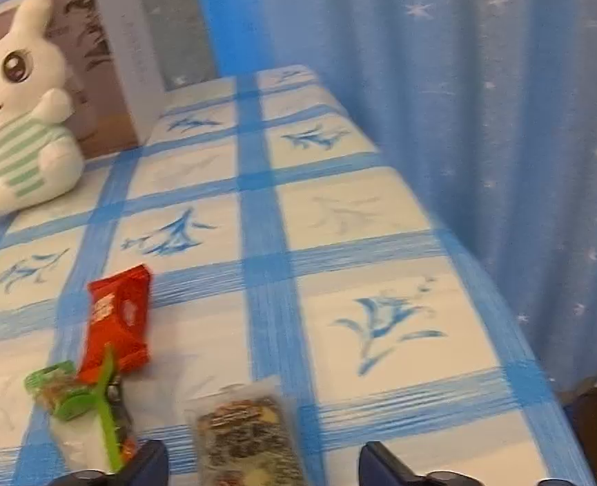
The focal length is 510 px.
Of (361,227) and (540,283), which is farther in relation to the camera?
(540,283)

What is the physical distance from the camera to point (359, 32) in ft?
2.038

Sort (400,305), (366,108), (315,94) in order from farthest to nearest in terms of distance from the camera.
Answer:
(366,108), (315,94), (400,305)

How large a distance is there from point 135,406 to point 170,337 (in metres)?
0.047

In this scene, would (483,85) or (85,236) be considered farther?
(483,85)

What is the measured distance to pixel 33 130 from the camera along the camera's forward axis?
0.396 m

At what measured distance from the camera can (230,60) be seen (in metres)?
0.681

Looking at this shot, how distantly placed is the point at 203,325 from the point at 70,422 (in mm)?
90

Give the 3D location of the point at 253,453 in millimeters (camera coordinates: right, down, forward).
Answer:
(-16, 79, 183)

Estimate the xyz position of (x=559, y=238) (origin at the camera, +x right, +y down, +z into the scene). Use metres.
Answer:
(0.423, -0.022, 0.767)

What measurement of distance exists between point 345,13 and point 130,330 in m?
0.518

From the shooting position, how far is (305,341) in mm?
256

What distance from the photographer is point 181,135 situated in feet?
1.650

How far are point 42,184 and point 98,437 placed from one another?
0.289m

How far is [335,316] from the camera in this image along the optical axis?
0.266 metres

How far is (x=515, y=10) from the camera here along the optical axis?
1.755 ft

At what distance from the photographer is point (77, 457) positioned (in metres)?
0.196

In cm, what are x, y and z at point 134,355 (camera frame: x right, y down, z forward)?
(-8.0, 5.4, 24.1)

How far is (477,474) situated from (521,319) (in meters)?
0.751

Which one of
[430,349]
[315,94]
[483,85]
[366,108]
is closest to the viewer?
[430,349]

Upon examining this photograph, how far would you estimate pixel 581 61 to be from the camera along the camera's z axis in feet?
1.980

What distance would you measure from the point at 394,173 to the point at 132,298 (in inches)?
8.25

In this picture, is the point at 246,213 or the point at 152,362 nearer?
the point at 152,362
